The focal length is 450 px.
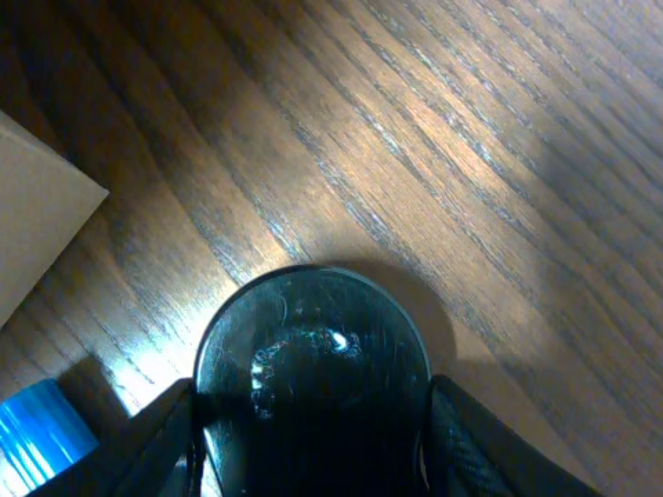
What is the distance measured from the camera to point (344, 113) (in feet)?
0.359

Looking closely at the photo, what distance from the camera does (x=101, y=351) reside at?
0.101m

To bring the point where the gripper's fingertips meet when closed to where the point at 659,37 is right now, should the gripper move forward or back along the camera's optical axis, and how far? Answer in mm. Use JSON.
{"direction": "forward", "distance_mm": 19}

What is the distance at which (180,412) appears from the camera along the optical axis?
0.266 ft

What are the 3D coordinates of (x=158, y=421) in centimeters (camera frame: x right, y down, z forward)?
(-2.9, 2.9, 7.3)

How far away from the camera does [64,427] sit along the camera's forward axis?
8.8 centimetres

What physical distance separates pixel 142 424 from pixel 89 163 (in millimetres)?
66

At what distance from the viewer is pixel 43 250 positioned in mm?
96

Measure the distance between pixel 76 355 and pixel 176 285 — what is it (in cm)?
2.8

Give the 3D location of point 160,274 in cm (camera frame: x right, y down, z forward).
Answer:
(-4.0, 0.6, 10.4)

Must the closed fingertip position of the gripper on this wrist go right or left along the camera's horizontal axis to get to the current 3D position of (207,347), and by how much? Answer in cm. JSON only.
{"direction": "left", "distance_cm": 2.1}

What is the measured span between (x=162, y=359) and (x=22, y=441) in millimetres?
30

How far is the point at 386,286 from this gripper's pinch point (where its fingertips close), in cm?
3.2

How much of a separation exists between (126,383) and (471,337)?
80 mm

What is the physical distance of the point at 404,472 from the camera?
85mm

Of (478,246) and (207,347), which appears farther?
(478,246)

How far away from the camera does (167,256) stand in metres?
0.104

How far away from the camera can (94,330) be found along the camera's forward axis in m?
0.102

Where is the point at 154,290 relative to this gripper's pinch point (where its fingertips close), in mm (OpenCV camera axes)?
(-38, -25, 8)

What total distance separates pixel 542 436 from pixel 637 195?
0.201 ft

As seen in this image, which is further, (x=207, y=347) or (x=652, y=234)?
(x=652, y=234)

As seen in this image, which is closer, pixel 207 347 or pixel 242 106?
pixel 207 347

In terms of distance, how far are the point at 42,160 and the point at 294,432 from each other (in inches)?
2.68

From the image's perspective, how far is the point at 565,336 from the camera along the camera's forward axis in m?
0.104

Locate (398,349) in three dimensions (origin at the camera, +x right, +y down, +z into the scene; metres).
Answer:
(0.013, 0.019, 0.086)
